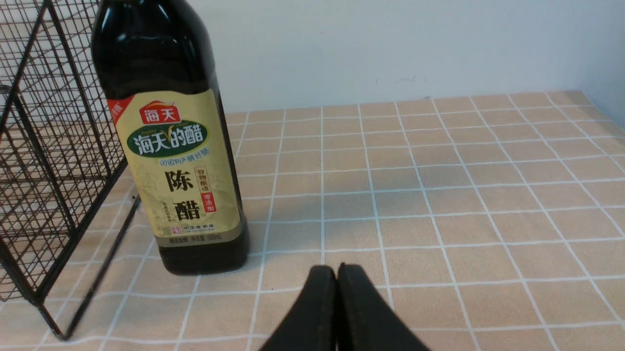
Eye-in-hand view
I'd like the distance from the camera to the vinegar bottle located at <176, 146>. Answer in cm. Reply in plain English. Maybe 27.7 centimetres.
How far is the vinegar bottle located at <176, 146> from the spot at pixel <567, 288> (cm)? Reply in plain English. 28.3 centimetres
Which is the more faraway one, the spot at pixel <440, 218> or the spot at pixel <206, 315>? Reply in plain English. Probably the spot at pixel <440, 218>.
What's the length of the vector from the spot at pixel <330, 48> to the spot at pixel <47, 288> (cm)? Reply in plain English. Estimated: 39.7 centimetres.
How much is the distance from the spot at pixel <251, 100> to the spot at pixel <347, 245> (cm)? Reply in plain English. Just about 29.5 centimetres.
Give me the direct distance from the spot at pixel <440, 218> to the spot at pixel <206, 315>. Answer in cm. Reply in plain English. About 20.6 centimetres, straight-line.
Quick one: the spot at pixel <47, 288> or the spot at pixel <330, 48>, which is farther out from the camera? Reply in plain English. That would be the spot at pixel <330, 48>.
